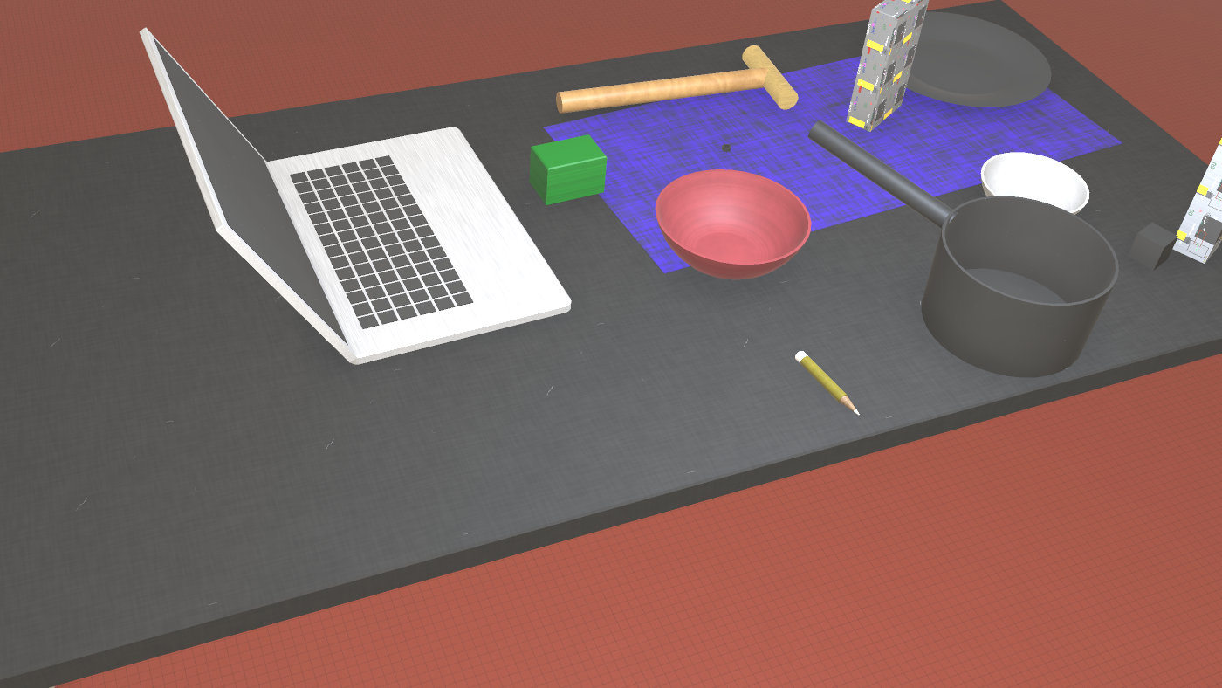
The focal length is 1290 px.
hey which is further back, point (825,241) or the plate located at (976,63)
plate located at (976,63)
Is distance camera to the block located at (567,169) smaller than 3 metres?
yes
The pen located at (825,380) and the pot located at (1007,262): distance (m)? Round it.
0.3
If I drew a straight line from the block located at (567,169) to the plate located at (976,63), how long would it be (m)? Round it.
0.6
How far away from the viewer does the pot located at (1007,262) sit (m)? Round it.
1.4
